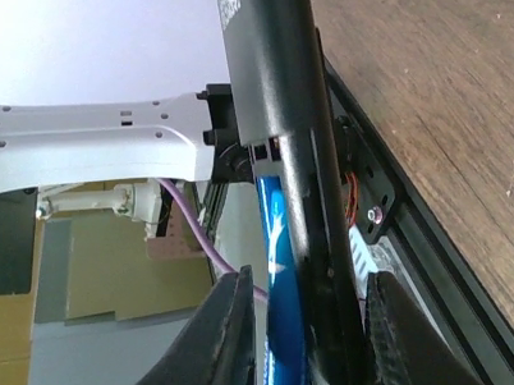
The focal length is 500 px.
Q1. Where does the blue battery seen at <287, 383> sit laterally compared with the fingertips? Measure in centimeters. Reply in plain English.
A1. Seen from the wrist camera, the blue battery seen at <287, 383> is offset from the fingertips by 0.8 cm left.

